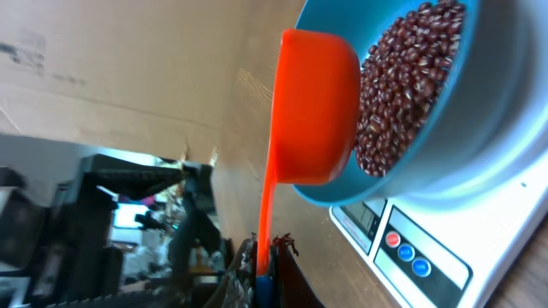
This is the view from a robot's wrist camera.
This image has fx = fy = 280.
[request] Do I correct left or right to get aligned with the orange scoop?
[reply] right
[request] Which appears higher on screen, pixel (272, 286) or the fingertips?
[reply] the fingertips
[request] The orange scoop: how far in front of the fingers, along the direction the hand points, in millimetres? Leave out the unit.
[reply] 26
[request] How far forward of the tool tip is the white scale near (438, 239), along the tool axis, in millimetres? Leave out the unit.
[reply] 64
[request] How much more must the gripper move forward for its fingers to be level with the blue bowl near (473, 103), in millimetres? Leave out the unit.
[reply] 33
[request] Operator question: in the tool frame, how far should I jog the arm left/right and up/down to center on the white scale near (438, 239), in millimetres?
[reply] 105 to the right / 51 down
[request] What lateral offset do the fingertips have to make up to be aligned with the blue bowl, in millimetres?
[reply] 77 to the right
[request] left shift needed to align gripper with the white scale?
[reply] no
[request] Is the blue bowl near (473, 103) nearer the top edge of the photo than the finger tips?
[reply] yes
